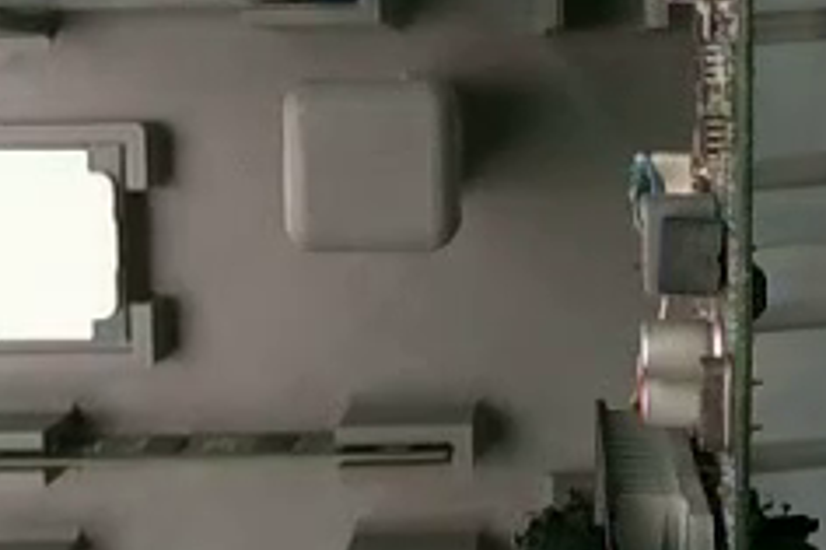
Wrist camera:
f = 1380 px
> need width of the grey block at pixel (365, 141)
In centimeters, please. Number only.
2.9
